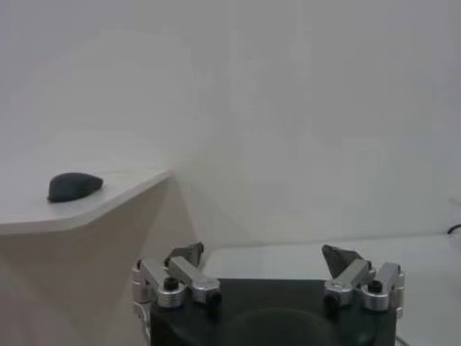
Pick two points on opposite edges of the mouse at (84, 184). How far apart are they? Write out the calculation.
Actual span ≈ 8.9 cm
Edges: (49, 189), (103, 182)
Span in the image = √((103 − 49)² + (189 − 182)²) = 54 px
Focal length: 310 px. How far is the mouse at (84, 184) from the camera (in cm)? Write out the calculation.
Depth = focal length × actual span / span in the image = 310 × 8.9 / 54 = 51.1 cm
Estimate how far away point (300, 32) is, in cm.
63.0
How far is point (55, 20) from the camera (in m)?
0.650
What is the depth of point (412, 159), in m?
0.674
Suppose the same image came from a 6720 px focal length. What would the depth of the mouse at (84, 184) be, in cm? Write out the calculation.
Depth = focal length × actual span / span in the image = 6720 × 8.9 / 54 = 1107.6 cm
